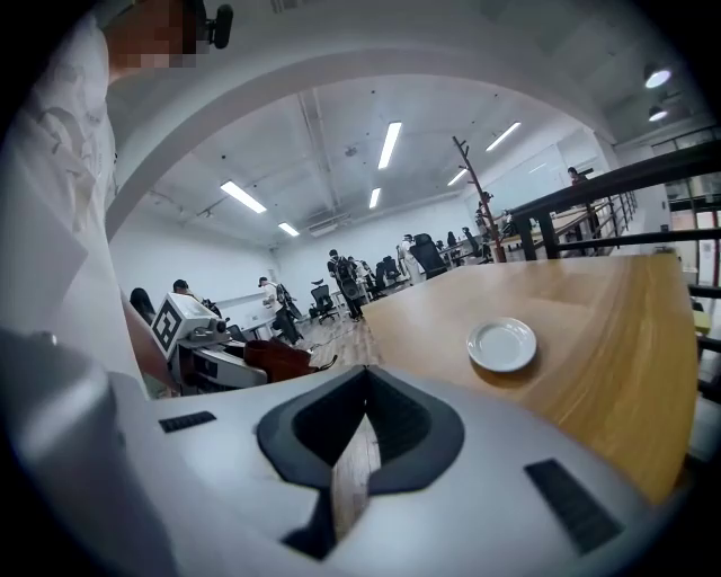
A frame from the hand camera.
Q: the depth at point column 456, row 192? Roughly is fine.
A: 5.1 m
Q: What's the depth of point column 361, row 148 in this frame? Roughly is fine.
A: 3.0 m
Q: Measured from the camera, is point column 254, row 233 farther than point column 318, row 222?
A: no
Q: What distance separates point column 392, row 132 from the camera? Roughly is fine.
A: 2.0 m
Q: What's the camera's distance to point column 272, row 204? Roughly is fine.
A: 3.5 m
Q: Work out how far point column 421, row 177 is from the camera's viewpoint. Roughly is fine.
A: 4.8 m
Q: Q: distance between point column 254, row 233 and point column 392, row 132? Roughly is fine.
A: 4.3 m
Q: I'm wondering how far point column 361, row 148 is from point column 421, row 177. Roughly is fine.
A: 2.6 m
